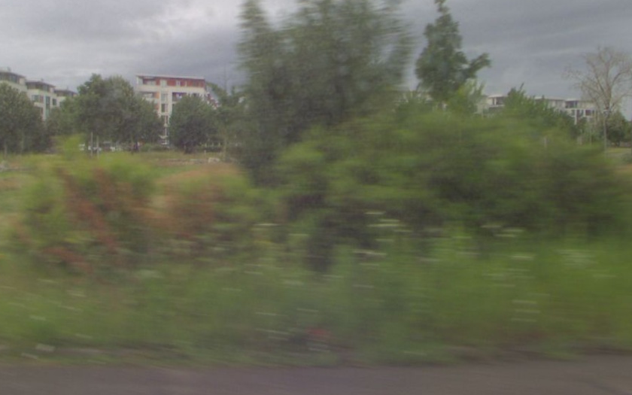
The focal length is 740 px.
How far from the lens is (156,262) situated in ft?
23.3

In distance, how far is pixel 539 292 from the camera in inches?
264

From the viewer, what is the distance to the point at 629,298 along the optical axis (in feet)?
22.7

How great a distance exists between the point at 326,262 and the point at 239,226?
3.19 ft

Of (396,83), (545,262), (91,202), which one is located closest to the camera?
(91,202)

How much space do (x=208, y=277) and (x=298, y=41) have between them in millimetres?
3871

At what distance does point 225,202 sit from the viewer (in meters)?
8.15

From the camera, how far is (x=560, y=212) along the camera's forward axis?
8.31m

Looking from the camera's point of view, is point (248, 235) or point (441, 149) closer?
point (248, 235)

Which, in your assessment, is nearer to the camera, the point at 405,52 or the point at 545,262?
the point at 545,262

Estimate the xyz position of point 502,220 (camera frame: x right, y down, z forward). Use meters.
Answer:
(2.03, 0.24, 8.55)

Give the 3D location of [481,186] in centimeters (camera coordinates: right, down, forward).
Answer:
(177, -12, 836)

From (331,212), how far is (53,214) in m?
2.91

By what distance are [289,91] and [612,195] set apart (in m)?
3.95

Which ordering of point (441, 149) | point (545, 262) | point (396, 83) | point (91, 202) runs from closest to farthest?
point (91, 202), point (545, 262), point (441, 149), point (396, 83)

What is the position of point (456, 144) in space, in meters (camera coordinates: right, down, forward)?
(1.55, -0.58, 8.55)

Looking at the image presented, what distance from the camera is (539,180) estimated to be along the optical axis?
8.33 metres

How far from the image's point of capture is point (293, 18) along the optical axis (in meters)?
10.6

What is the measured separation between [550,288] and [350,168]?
2183mm

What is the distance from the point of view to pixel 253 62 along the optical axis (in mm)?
10583

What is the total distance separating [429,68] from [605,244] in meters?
20.1

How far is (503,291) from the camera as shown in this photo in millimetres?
6588

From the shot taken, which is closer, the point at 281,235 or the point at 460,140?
the point at 281,235
